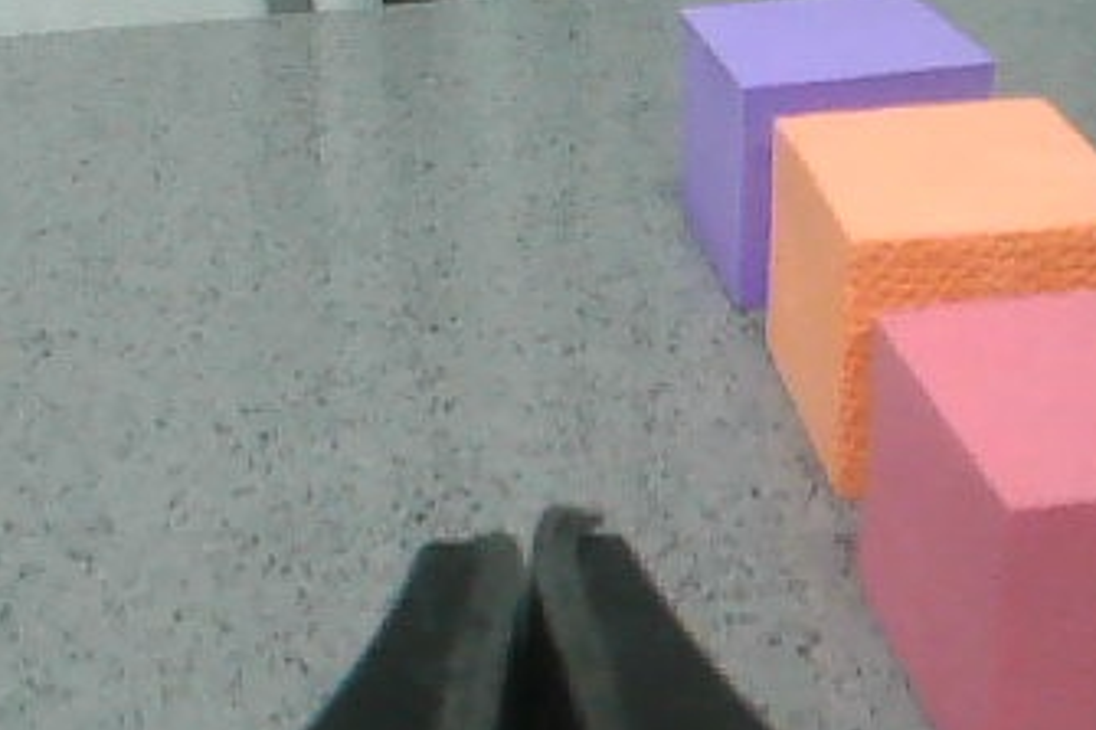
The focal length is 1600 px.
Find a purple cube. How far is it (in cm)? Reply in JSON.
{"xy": [868, 47], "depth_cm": 38.7}
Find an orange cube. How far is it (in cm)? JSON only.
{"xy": [927, 204], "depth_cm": 30.5}
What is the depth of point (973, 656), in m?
0.242
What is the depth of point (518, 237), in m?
0.438
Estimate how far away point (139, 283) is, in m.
0.424
